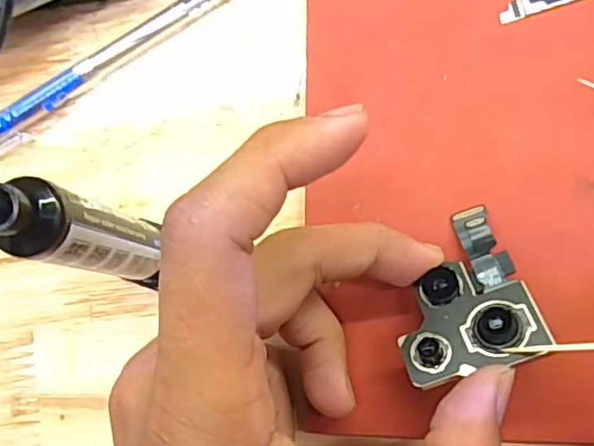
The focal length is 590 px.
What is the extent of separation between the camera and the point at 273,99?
0.680 ft

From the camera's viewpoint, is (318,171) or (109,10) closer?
(318,171)

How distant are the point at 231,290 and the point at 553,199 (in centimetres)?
11.7

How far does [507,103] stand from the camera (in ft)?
0.621

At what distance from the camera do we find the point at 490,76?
0.630 feet

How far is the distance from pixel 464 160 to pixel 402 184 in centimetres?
2.1

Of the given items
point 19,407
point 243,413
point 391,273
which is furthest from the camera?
point 19,407

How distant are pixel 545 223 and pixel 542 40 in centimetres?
5.7

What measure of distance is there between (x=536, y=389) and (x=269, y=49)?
0.142 m

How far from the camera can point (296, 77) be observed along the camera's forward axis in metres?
0.206

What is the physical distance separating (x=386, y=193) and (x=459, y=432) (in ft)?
0.263

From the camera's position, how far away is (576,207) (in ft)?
0.599

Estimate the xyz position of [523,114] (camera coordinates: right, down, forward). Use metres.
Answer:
(0.071, -0.033, 0.188)

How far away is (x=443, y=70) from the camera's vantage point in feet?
0.638

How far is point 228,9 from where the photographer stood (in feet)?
0.702

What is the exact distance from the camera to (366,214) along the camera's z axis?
0.190 meters

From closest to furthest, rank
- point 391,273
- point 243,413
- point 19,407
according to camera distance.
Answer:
point 243,413 → point 391,273 → point 19,407

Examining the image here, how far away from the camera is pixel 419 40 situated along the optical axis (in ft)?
0.648

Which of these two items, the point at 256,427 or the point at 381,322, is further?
the point at 381,322

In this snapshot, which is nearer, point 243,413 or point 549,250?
point 243,413

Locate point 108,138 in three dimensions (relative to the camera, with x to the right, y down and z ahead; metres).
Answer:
(-0.067, -0.030, 0.212)

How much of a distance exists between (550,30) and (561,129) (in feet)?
0.103

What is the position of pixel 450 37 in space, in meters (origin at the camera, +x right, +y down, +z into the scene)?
(0.050, -0.059, 0.196)
